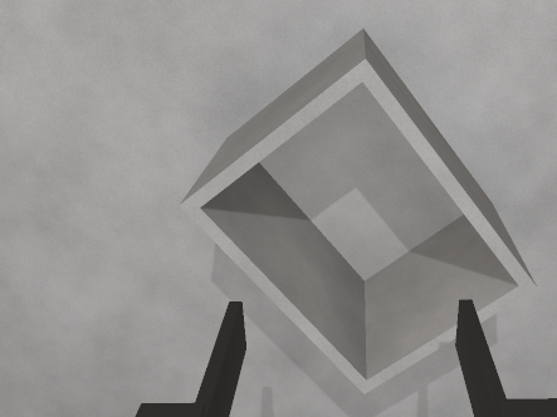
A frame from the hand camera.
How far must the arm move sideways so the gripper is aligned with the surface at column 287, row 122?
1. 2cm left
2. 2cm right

1. 2cm left

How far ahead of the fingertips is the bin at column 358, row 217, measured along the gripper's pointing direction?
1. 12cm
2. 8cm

1. 12cm

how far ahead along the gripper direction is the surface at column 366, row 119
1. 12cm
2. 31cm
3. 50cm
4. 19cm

1. 12cm

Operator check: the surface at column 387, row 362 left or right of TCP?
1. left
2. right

2. right

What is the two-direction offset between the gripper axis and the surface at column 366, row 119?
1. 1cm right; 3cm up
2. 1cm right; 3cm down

1. 1cm right; 3cm up

